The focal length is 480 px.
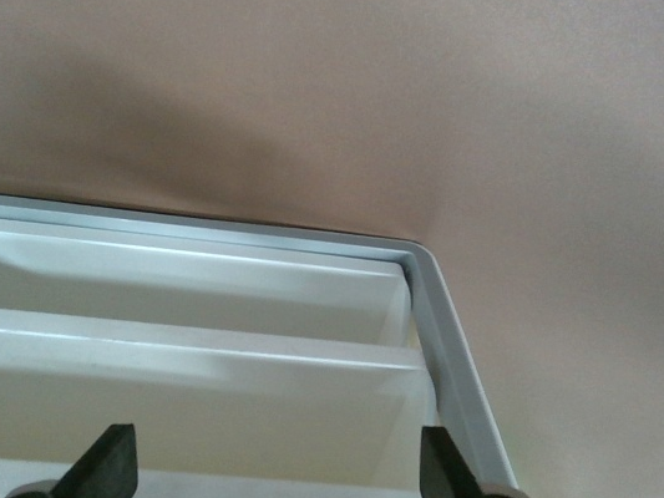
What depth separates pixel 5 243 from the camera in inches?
9.47

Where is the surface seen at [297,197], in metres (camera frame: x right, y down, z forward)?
(-0.019, -0.028, 0.261)

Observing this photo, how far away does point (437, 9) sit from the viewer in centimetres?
20.9

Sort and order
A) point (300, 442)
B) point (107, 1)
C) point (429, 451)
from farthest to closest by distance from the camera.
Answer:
point (300, 442) → point (107, 1) → point (429, 451)

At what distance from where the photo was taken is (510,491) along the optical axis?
0.372ft

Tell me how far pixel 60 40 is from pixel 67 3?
0.017 m

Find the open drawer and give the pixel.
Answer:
[168,339]

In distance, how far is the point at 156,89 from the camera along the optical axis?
22.5 centimetres

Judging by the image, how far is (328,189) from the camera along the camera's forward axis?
25.9 cm

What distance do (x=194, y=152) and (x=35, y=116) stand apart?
78mm

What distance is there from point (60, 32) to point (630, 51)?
0.825ft

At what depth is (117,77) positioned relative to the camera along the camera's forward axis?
0.727ft

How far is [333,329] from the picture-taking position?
11.32 inches

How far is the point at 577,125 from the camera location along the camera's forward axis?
240mm

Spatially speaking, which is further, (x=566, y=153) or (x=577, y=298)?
(x=577, y=298)

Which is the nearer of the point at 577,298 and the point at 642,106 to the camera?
the point at 642,106

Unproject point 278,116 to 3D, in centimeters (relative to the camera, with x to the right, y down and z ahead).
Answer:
(-2.6, -6.4, 23.5)

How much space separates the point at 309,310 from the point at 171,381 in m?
0.096
